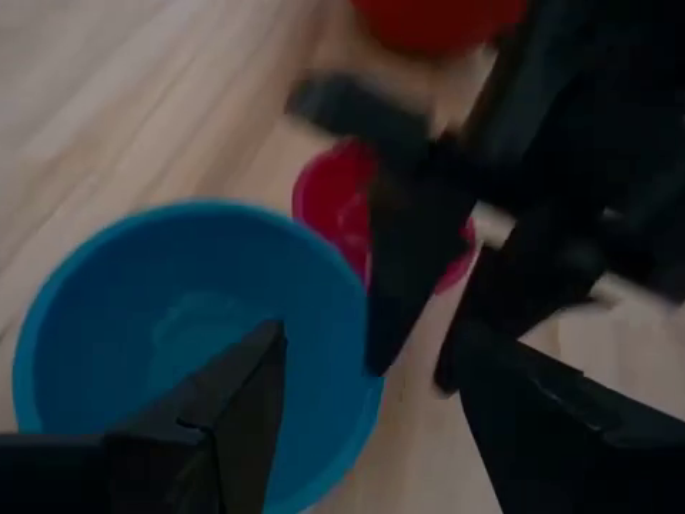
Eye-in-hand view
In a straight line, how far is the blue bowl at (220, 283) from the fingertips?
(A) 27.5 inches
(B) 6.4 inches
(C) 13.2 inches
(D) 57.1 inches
B
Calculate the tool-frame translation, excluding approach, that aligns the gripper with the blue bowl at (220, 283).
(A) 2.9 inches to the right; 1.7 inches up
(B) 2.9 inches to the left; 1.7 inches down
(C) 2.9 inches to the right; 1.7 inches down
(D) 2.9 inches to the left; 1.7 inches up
B
